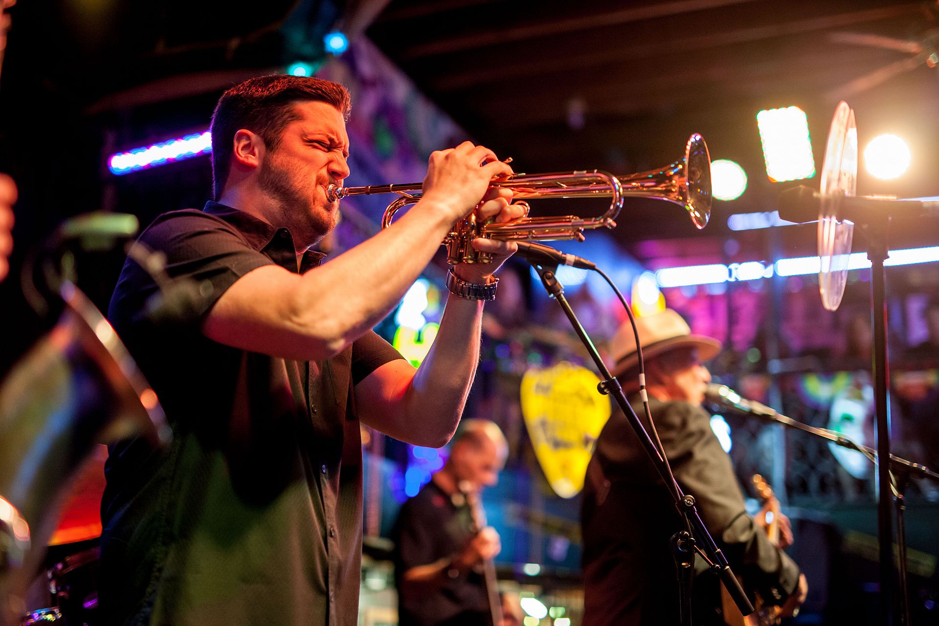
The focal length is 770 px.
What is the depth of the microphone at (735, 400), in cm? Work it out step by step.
Edges: (705, 389), (775, 414)
True span across the line of sight ~ 34.5 cm
Span in the image = sqrt((775 - 705)**2 + (414 - 389)**2) = 74 px
Distance = focal length * true span / span in the image = 770 * 34.5 / 74 = 359.0 cm
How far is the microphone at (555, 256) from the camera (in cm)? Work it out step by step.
Edges: (517, 249), (594, 270)
True span across the line of sight ~ 23.9 cm
Span in the image = sqrt((594 - 517)**2 + (270 - 249)**2) = 80 px
Distance = focal length * true span / span in the image = 770 * 23.9 / 80 = 230.0 cm
